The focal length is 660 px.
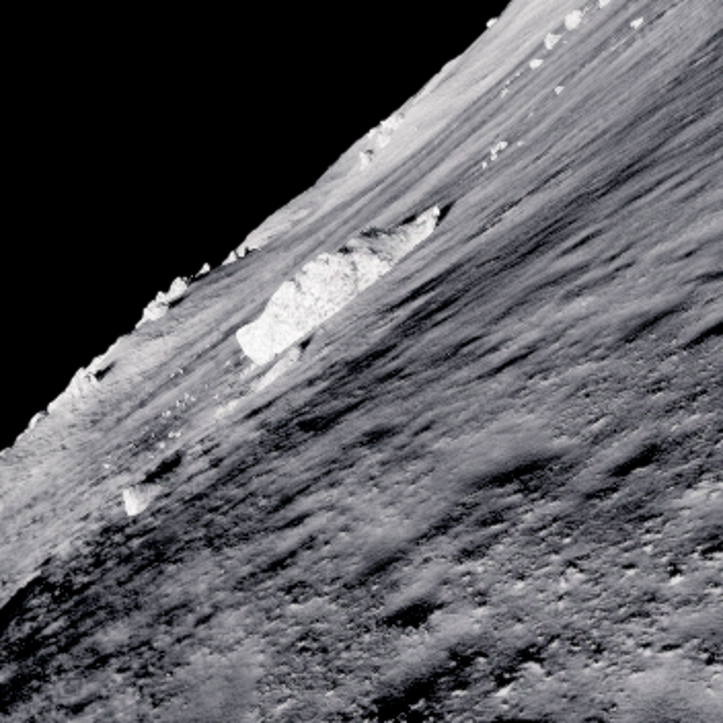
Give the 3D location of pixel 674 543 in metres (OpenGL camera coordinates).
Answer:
(2.11, -1.28, -4.66)

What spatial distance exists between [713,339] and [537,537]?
2.76 m

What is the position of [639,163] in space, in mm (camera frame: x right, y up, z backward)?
(5505, 3843, -15045)

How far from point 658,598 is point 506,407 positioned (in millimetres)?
4343

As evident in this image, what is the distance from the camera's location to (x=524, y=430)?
25.2 ft

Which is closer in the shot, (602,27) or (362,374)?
(362,374)

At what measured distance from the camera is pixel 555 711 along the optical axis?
3.95 metres

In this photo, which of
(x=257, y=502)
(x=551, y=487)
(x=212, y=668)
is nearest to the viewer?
(x=551, y=487)

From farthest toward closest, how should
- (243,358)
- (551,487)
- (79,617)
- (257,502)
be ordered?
(243,358) > (79,617) > (257,502) > (551,487)

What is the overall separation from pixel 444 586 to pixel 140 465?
80.9 feet

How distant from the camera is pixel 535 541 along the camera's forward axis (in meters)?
5.68

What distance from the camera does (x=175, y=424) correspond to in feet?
104

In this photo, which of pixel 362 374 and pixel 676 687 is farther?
pixel 362 374

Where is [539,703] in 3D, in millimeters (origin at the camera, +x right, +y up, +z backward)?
(1123, -2191, -4077)

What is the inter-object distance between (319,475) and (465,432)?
123 inches

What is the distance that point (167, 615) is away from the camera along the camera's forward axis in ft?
31.1

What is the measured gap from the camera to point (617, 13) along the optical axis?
5076 centimetres

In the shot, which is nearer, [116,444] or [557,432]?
[557,432]

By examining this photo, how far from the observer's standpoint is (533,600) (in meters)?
4.99

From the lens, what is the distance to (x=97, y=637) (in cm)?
1060

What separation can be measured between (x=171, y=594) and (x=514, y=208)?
587 inches

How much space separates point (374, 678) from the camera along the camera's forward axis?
525cm

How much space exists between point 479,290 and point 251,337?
14678 millimetres
